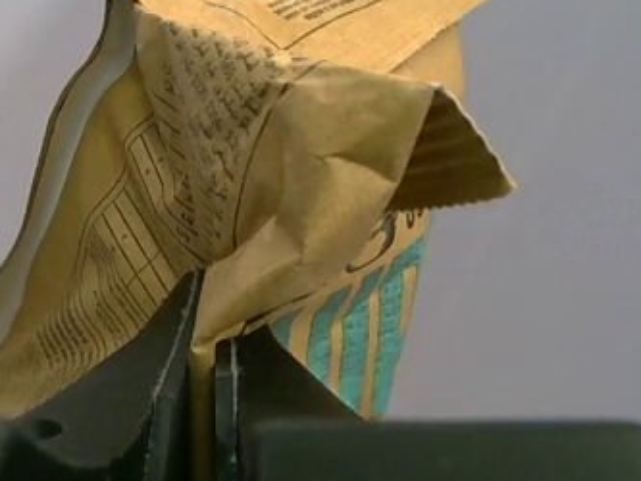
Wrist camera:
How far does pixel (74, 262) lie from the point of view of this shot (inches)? 7.6 inches
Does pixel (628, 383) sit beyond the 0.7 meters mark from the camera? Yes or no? no
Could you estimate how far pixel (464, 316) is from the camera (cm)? 59.6 centimeters
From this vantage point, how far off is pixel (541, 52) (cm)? 54.6 centimeters
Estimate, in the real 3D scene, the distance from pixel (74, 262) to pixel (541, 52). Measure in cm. 44.0 centimeters
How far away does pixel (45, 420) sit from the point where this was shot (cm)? 7.5 centimeters
